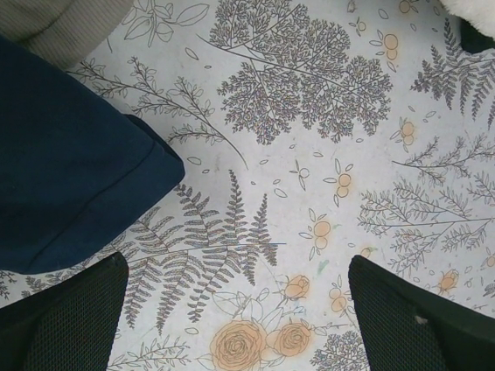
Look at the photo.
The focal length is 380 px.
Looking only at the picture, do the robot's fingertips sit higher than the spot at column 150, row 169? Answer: No
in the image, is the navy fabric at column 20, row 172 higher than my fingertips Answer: Yes
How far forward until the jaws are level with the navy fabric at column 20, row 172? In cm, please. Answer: 4.7 cm
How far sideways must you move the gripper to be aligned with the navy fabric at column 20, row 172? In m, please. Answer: Left by 0.104 m
